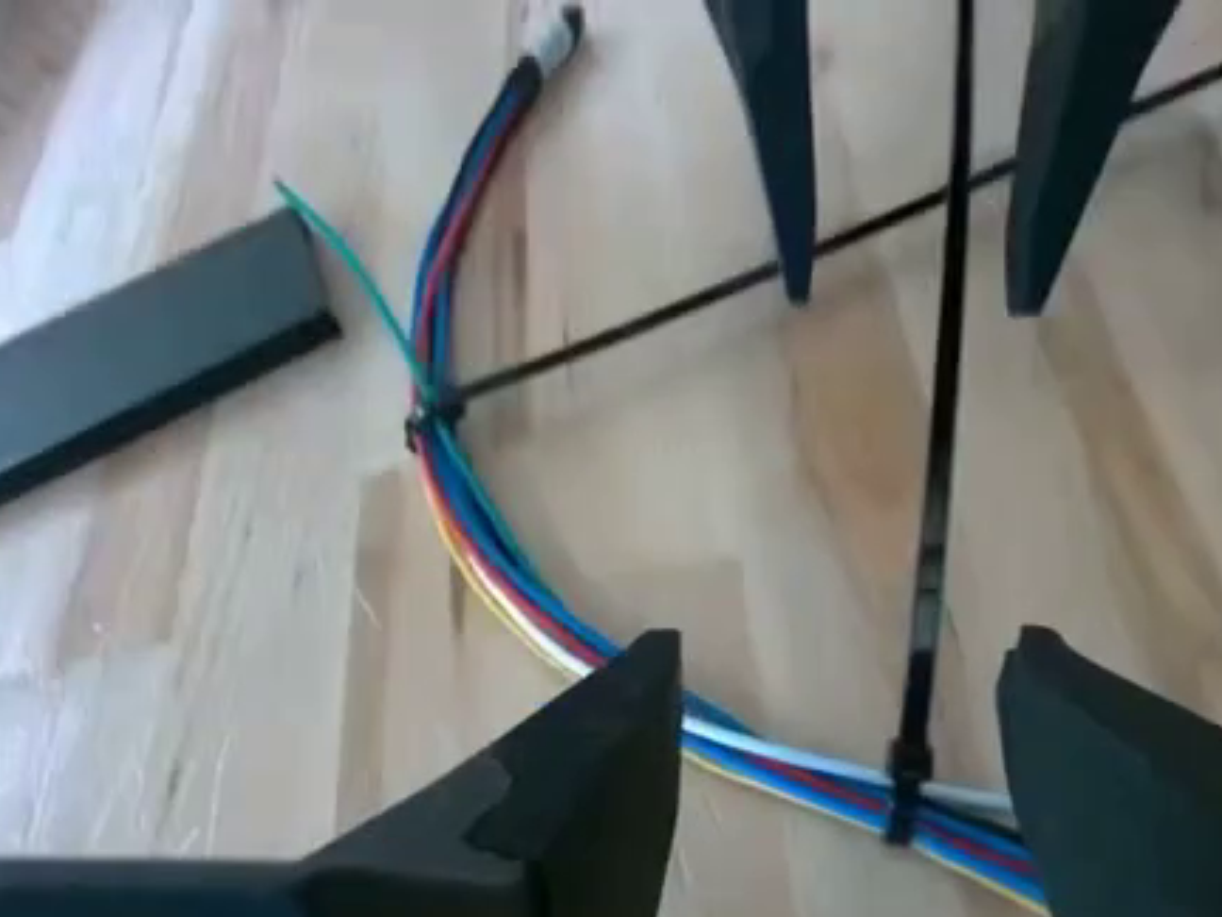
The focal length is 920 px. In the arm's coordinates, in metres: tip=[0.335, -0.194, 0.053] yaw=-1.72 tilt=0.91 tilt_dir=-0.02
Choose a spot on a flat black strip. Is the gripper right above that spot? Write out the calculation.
Flat black strip: at (69, 383)
Going straight down, the gripper lands at: (864, 813)
Gap right in the picture ≈ -0.207 m
Gap up in the picture ≈ 0.120 m
Picture right, in the arm's axes = (cos(yaw), sin(yaw)) = (cos(-1.72), sin(-1.72)) = (-0.149, -0.989)
Picture up, in the arm's axes = (-sin(yaw), cos(yaw)) = (0.989, -0.149)
Move = gap right · picture right + gap up · picture up = -0.207 · (-0.149, -0.989) + 0.120 · (0.989, -0.149) = (0.150, 0.187) m
Target = tip + move = (0.335, -0.194) + (0.150, 0.187) = (0.485, -0.007) m
Distance to move = √(0.150² + 0.187²) = 0.240 m
Lined up (within 0.02 m)? 0.240 ≥ 0.02, so no
